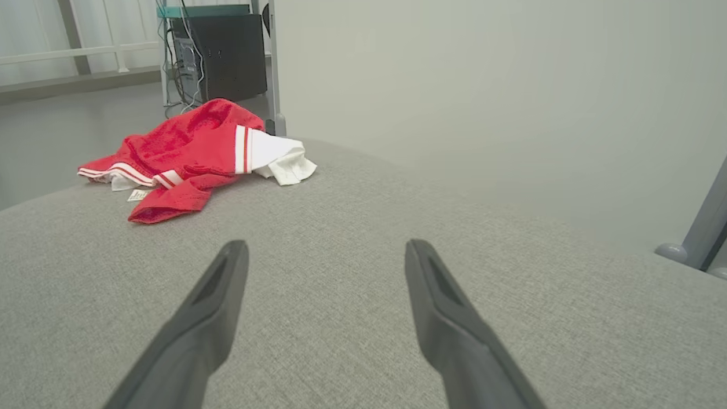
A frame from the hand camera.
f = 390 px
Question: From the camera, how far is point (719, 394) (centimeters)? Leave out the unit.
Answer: 20.9

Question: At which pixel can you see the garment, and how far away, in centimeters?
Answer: (194, 156), 40.8 cm

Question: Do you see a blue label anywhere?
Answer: nope

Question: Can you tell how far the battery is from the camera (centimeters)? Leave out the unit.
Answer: not in frame

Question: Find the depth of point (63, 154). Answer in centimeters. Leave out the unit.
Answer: 139.4

